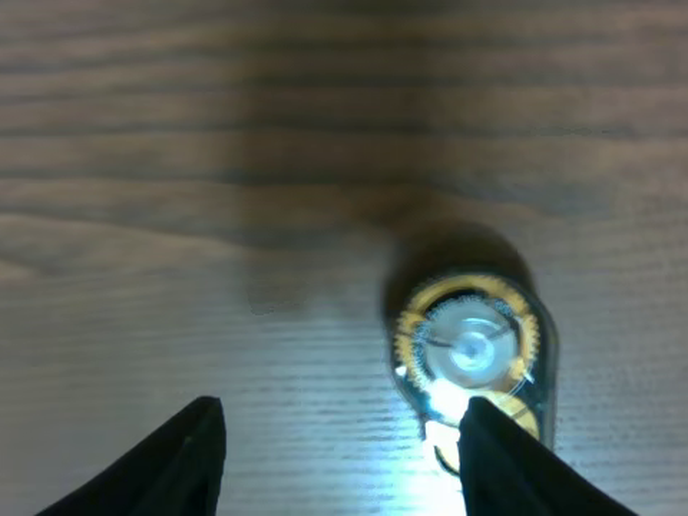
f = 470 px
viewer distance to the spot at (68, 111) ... 141 mm
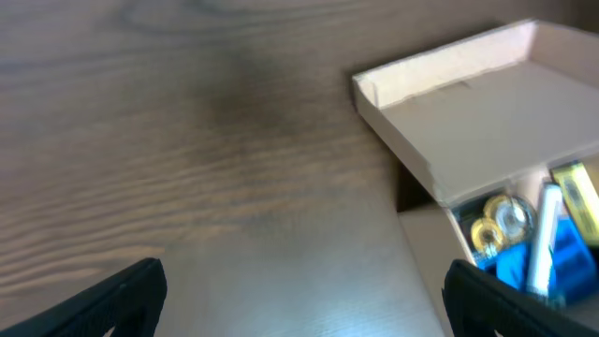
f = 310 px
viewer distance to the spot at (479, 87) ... 295 mm
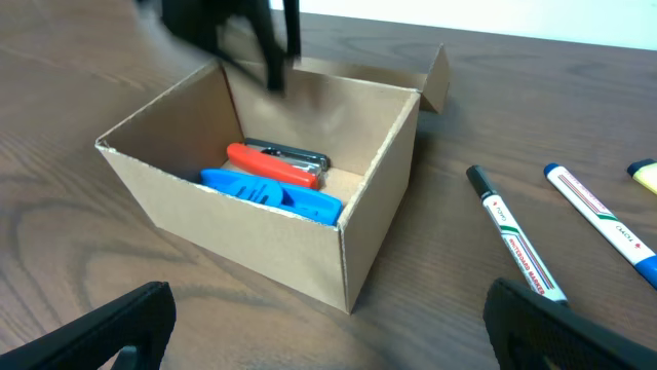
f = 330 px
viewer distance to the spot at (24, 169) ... 375 mm
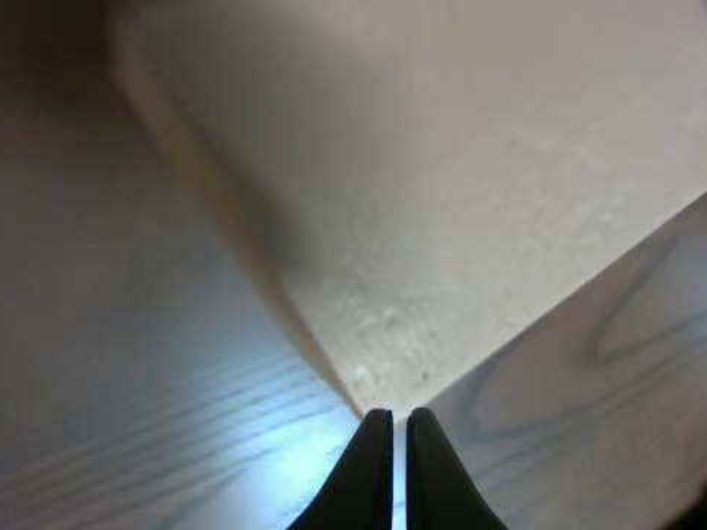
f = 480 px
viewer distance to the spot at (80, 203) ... 217 mm
